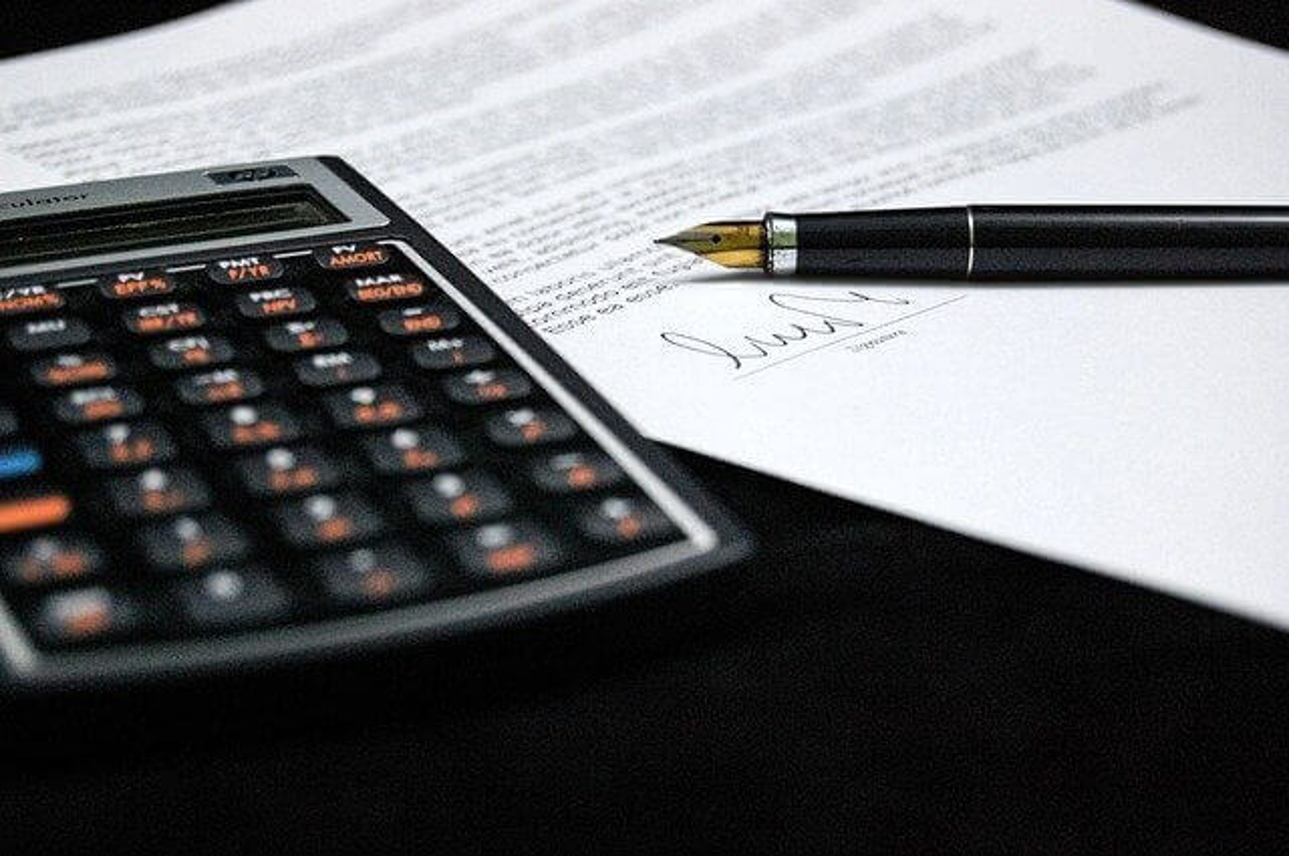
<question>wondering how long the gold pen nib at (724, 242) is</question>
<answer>0.7 inches</answer>
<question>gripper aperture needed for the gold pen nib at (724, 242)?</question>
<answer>0.3 inches</answer>
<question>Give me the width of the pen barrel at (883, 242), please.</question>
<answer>0.4 inches</answer>
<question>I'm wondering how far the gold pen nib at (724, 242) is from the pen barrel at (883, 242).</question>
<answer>1.0 inches</answer>
